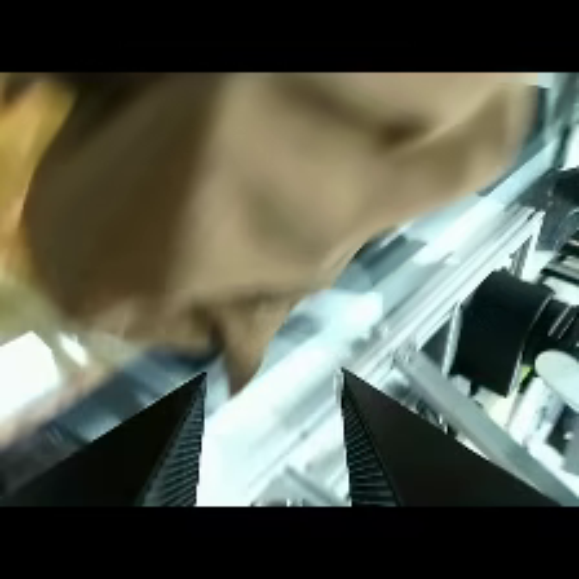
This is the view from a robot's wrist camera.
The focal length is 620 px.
Query: Determine the distance from point x=81, y=127 to point x=510, y=350. Give it in inches.
Result: 21.7in.
Query: Would you say point x=329, y=427 or point x=541, y=115 is farther from the camera?
Result: Point x=541, y=115.
Query: Tell me the distance from the camera to point x=334, y=324. Give it in inches.
Result: 19.7in.
Query: Estimate depth: point x=24, y=272. Give it in inches.
Result: 10.0in.
